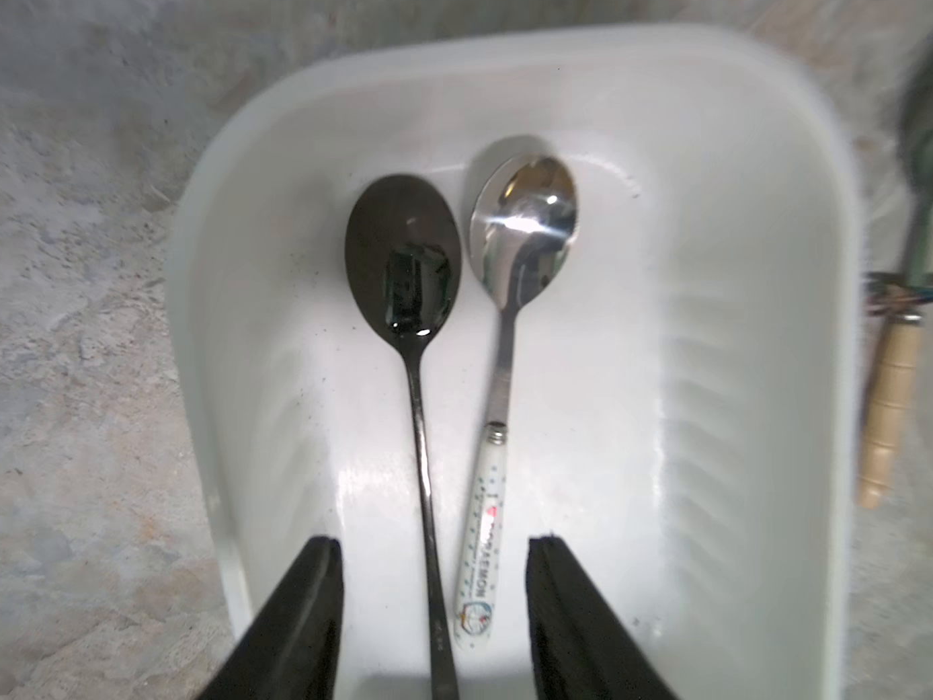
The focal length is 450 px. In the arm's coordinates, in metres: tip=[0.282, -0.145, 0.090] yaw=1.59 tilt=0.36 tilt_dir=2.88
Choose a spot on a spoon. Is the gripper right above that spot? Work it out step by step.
Spoon: at (400, 236)
Where the gripper would land: (415, 420)
Error right in the picture ≈ -0.006 m
Error up in the picture ≈ 0.064 m
Picture right, in the arm's axes = (cos(yaw), sin(yaw)) = (cos(1.59), sin(1.59)) = (-0.019, 1.000)
Picture up, in the arm's axes = (-sin(yaw), cos(yaw)) = (-1.000, -0.019)
Move = error right · picture right + error up · picture up = -0.006 · (-0.019, 1.000) + 0.064 · (-1.000, -0.019) = (-0.064, -0.007) m
Target = tip + move = (0.282, -0.145) + (-0.064, -0.007) = (0.218, -0.152) m
Distance to move = √((-0.064)² + (-0.007)²) = 0.064 m
Lined up (within 0.02 m)? 0.064 ≥ 0.02, so no
